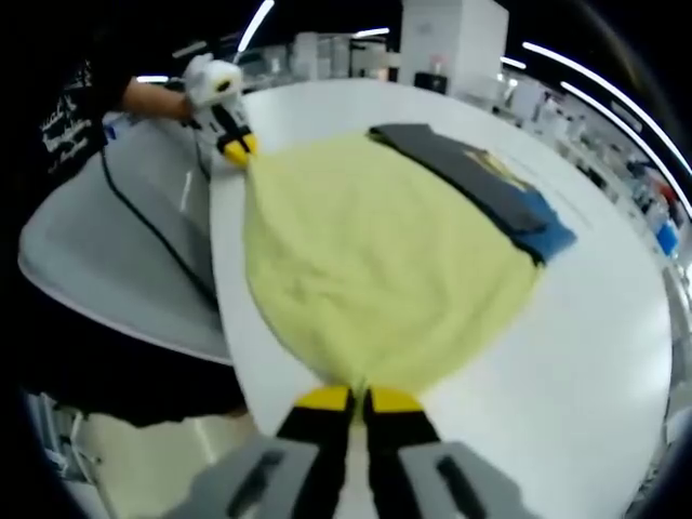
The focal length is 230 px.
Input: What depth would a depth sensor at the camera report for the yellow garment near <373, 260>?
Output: The yellow garment near <373, 260> sits about 17.3 centimeters away.
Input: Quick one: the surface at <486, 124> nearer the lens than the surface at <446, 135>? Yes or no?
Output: No.
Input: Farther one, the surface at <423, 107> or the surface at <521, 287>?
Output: My answer is the surface at <423, 107>.
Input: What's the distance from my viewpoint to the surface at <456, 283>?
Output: Close to 16.1 centimeters.
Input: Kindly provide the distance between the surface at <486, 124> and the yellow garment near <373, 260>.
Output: About 77.5 centimeters apart.
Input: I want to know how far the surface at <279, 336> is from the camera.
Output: It's about 13.7 centimeters away.
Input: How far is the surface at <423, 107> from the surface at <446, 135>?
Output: The distance is about 33.1 centimeters.
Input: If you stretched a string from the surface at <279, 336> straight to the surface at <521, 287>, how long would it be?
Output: Roughly 19.5 centimeters in a straight line.
